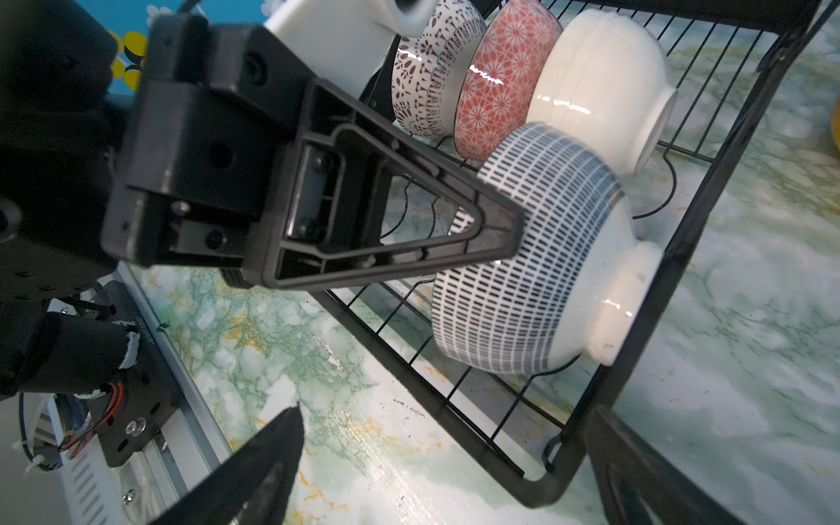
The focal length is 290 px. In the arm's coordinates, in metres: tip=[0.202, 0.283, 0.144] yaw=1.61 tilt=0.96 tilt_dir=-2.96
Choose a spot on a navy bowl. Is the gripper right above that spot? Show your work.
Navy bowl: at (537, 254)
Where the gripper would land: (475, 423)
Offset right in the picture: about 0.037 m
Offset up in the picture: about 0.048 m
Picture right, in the arm's axes = (cos(yaw), sin(yaw)) = (cos(1.61), sin(1.61)) = (-0.039, 0.999)
Picture up, in the arm's axes = (-sin(yaw), cos(yaw)) = (-0.999, -0.039)
Move = offset right * picture right + offset up * picture up = 0.037 * (-0.039, 0.999) + 0.048 * (-0.999, -0.039) = (-0.049, 0.035) m
New position = tip + move = (0.202, 0.283) + (-0.049, 0.035) = (0.153, 0.318) m
Length of the move = sqrt((-0.049)^2 + 0.035^2) = 0.060 m
Lined up (within 0.02 m)? 0.060 >= 0.02, so no
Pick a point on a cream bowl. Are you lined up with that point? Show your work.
Cream bowl: at (600, 86)
Where the gripper would land: (475, 423)
Offset right in the picture: about 0.090 m
Offset up in the picture: about 0.159 m
Picture right, in the arm's axes = (cos(yaw), sin(yaw)) = (cos(1.61), sin(1.61)) = (-0.039, 0.999)
Picture up, in the arm's axes = (-sin(yaw), cos(yaw)) = (-0.999, -0.039)
Move = offset right * picture right + offset up * picture up = 0.090 * (-0.039, 0.999) + 0.159 * (-0.999, -0.039) = (-0.162, 0.084) m
New position = tip + move = (0.202, 0.283) + (-0.162, 0.084) = (0.040, 0.367) m
Length of the move = sqrt((-0.162)^2 + 0.084^2) = 0.182 m
Lined up (within 0.02 m)? 0.182 >= 0.02, so no
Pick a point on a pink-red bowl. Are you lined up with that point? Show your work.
Pink-red bowl: at (499, 81)
Where the gripper would land: (475, 423)
Offset right in the picture: about 0.036 m
Offset up in the picture: about 0.188 m
Picture right, in the arm's axes = (cos(yaw), sin(yaw)) = (cos(1.61), sin(1.61)) = (-0.039, 0.999)
Picture up, in the arm's axes = (-sin(yaw), cos(yaw)) = (-0.999, -0.039)
Move = offset right * picture right + offset up * picture up = 0.036 * (-0.039, 0.999) + 0.188 * (-0.999, -0.039) = (-0.189, 0.029) m
New position = tip + move = (0.202, 0.283) + (-0.189, 0.029) = (0.013, 0.312) m
Length of the move = sqrt((-0.189)^2 + 0.029^2) = 0.191 m
Lined up (within 0.02 m)? 0.191 >= 0.02, so no
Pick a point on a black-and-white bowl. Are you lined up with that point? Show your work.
Black-and-white bowl: at (423, 77)
Where the gripper would land: (475, 423)
Offset right in the picture: about -0.019 m
Offset up in the picture: about 0.226 m
Picture right, in the arm's axes = (cos(yaw), sin(yaw)) = (cos(1.61), sin(1.61)) = (-0.039, 0.999)
Picture up, in the arm's axes = (-sin(yaw), cos(yaw)) = (-0.999, -0.039)
Move = offset right * picture right + offset up * picture up = -0.019 * (-0.039, 0.999) + 0.226 * (-0.999, -0.039) = (-0.225, -0.028) m
New position = tip + move = (0.202, 0.283) + (-0.225, -0.028) = (-0.023, 0.255) m
Length of the move = sqrt((-0.225)^2 + (-0.028)^2) = 0.227 m
Lined up (within 0.02 m)? 0.227 >= 0.02, so no
